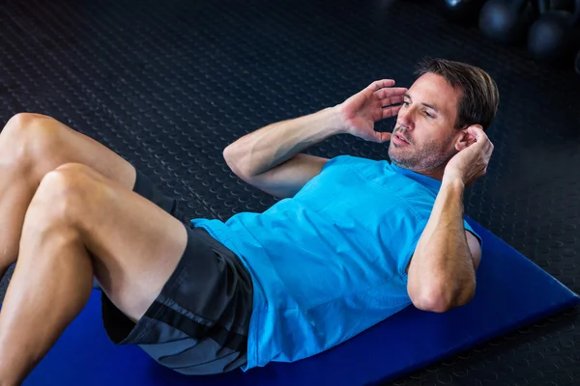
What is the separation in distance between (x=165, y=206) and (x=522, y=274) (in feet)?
3.71

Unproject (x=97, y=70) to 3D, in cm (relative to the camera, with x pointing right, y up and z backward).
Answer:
(-97, 61, -379)

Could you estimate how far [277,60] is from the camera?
3.92 m

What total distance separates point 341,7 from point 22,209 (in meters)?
3.05

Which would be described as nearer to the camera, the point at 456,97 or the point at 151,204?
the point at 151,204

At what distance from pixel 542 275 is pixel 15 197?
1.59m

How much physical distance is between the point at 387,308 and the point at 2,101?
220 cm

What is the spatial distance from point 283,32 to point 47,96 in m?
1.38

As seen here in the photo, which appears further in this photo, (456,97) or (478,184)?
(478,184)

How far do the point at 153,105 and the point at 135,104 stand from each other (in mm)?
82

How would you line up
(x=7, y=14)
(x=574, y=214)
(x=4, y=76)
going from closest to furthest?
(x=574, y=214) → (x=4, y=76) → (x=7, y=14)

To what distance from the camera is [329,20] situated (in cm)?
437

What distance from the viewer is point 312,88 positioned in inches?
145

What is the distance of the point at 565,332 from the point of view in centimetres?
229

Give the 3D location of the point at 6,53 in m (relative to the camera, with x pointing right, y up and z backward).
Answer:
(-1.46, 0.72, -3.89)

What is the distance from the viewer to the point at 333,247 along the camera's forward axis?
6.66 feet

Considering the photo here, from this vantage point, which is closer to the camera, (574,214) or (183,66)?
(574,214)

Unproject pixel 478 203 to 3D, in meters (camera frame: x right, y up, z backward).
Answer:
(0.73, -0.04, -2.91)

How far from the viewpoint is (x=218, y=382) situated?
192 centimetres

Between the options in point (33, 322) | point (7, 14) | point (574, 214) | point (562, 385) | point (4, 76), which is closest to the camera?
point (33, 322)

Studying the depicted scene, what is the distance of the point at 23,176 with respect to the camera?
6.21ft

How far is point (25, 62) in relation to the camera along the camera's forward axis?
3.82m

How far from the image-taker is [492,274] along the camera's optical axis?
7.72 ft
